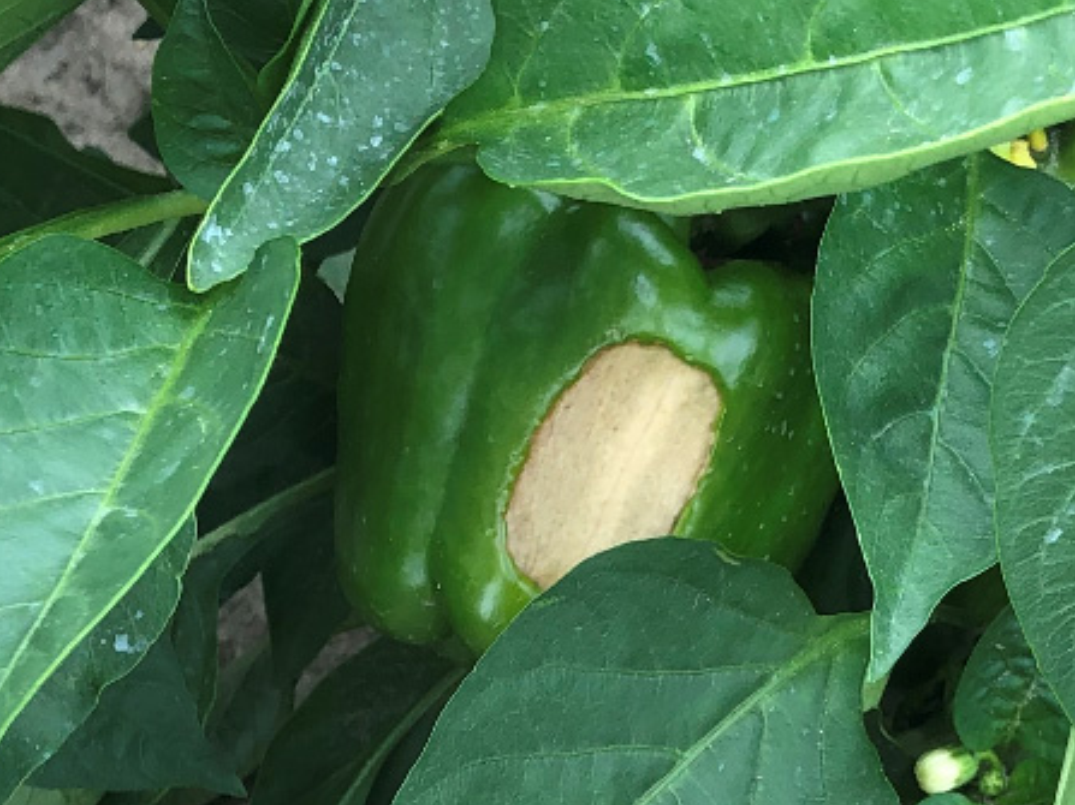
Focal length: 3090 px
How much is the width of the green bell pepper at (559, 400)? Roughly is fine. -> 0.09 meters.
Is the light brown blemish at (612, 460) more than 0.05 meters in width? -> No.
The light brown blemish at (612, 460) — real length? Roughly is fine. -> 0.05 meters.
